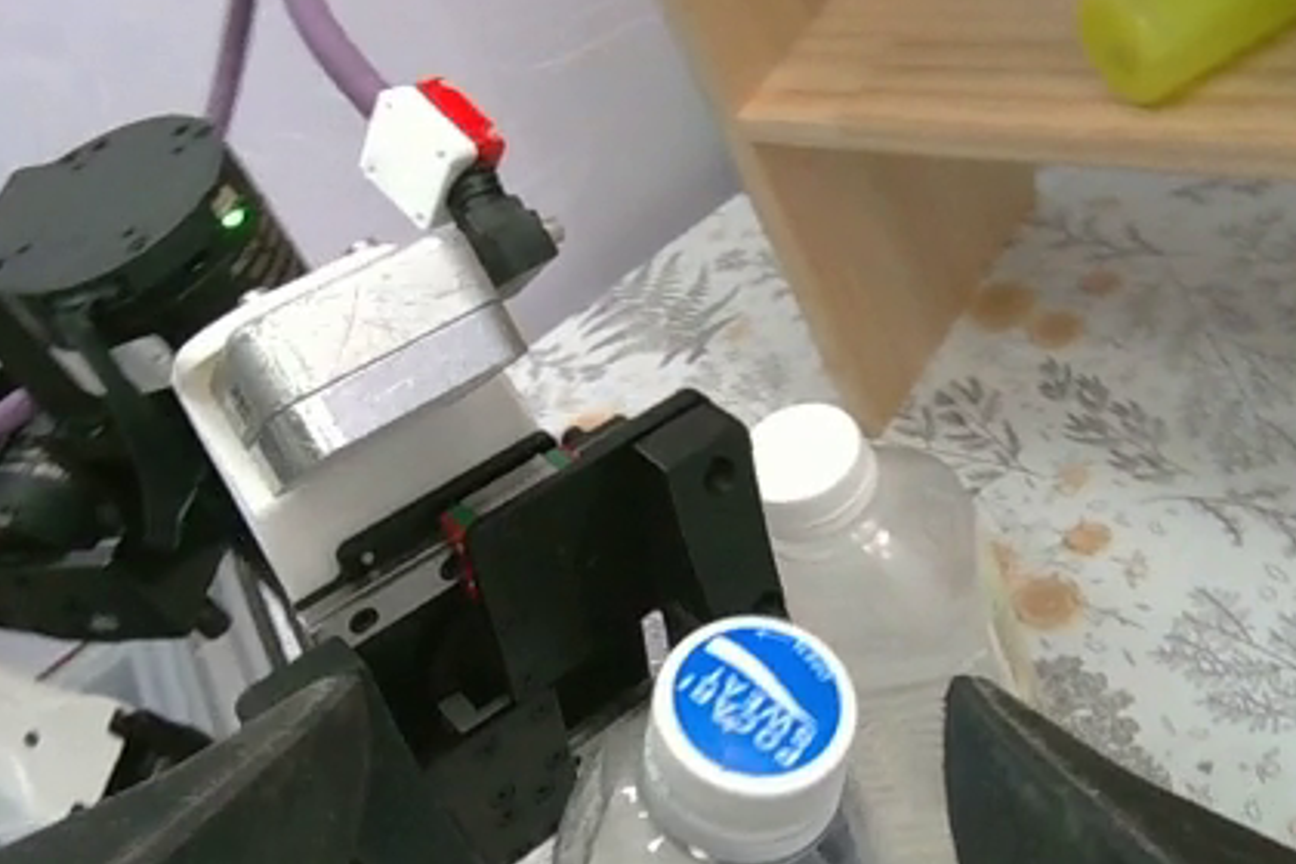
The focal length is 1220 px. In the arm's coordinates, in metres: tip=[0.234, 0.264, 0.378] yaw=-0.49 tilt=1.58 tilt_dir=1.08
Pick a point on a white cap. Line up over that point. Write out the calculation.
White cap: at (748, 739)
Going straight down, the gripper lands at: (747, 818)
Offset right in the picture ≈ 0.002 m
Offset up in the picture ≈ 0.010 m
Picture right, in the arm's axes = (cos(yaw), sin(yaw)) = (cos(-0.49), sin(-0.49)) = (0.882, -0.471)
Picture up, in the arm's axes = (-sin(yaw), cos(yaw)) = (0.471, 0.882)
Move = offset right · picture right + offset up · picture up = 0.002 · (0.882, -0.471) + 0.010 · (0.471, 0.882) = (0.006, 0.008) m
Target = tip + move = (0.234, 0.264) + (0.006, 0.008) = (0.240, 0.272) m
Distance to move = √(0.006² + 0.008²) = 0.010 m
Lined up already (within 0.02 m)? 0.010 < 0.02, so yes
